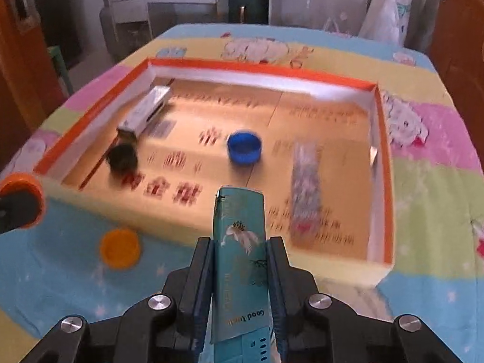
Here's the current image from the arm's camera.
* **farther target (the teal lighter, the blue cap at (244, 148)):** the blue cap
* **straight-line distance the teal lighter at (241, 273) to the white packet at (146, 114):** 23 centimetres
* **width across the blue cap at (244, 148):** 3 centimetres
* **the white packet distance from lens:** 29 centimetres
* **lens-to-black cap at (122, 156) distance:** 25 centimetres
